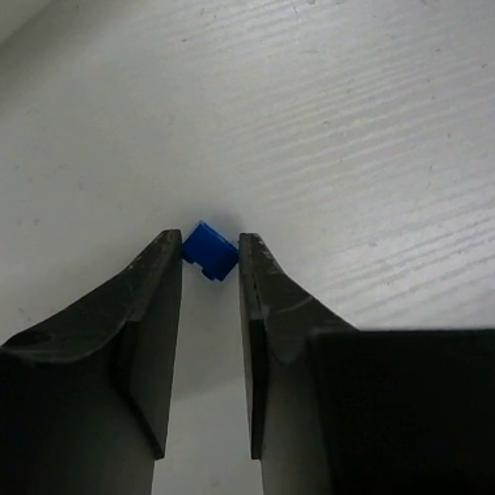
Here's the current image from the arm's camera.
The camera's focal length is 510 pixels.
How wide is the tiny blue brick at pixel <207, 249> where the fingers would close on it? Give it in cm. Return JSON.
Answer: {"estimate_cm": 1.1}
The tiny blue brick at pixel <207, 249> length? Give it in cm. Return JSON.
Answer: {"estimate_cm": 1.6}
